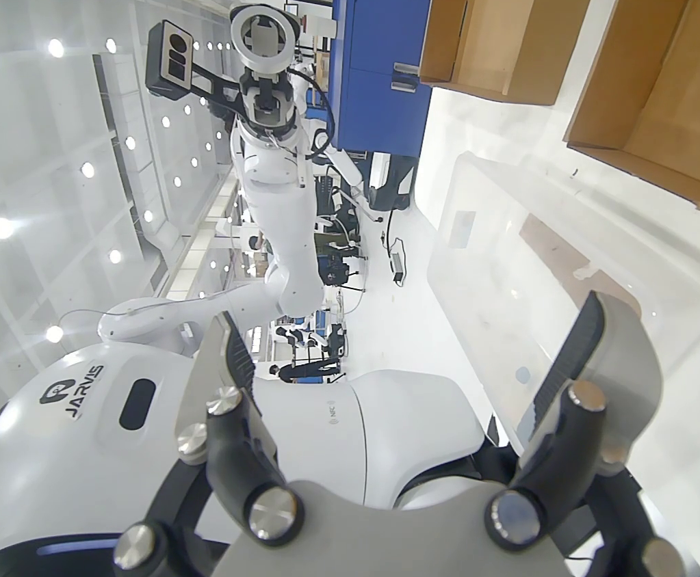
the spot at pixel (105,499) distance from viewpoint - 30.3 cm.
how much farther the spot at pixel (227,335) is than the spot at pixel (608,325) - 3.3 cm.
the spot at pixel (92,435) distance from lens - 32.3 cm.
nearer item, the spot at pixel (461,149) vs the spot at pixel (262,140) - The spot at pixel (262,140).
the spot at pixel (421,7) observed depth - 119.6 cm.
